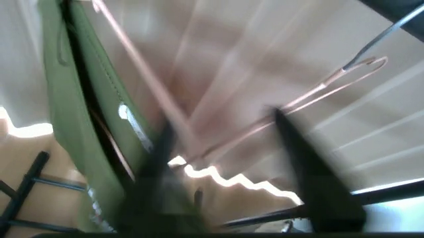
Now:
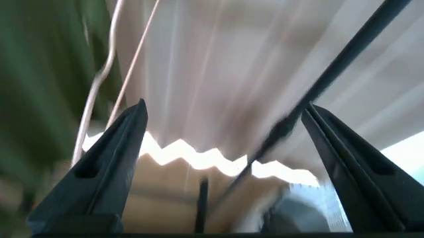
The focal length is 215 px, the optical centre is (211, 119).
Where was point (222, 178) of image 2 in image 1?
[215, 191]
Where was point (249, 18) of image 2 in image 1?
[293, 75]
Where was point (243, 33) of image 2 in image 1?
[282, 85]
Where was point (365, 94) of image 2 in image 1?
[369, 146]
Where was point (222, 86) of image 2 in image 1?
[242, 121]
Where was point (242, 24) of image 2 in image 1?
[283, 79]
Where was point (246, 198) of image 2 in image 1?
[236, 213]
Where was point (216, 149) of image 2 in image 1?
[215, 165]
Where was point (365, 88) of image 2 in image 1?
[371, 142]
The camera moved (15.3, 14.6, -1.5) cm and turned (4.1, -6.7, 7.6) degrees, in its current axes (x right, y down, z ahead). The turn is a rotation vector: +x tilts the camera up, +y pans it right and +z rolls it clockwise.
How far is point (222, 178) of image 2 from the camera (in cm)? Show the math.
Match in image 1: (215, 191)
Lens distortion: small
Corrected for the turn = (215, 191) rotated by (-4.1, 6.7, -7.6) degrees = (252, 207)
Parallax in x = 252 − 222 = 30 px
Pixels from centre = 252 − 211 = 41 px
Depth = (focal length × move right − pixels from centre × move ahead) / parallax = (215 × 15.3 − 41 × (-1.5)) / 30 = (3289.5 − (-61.5)) / 30 = 3351 / 30 = 111.7 cm
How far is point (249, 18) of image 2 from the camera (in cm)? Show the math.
Match in image 1: (293, 75)
Lens distortion: small
Corrected for the turn = (293, 75) rotated by (-4.1, 6.7, -7.6) degrees = (316, 76)
Parallax in x = 316 − 249 = 67 px
Pixels from centre = 316 − 211 = 105 px
Depth = (focal length × move right − pixels from centre × move ahead) / parallax = (215 × 15.3 − 105 × (-1.5)) / 67 = (3289.5 − (-157.5)) / 67 = 3447 / 67 = 51.4 cm
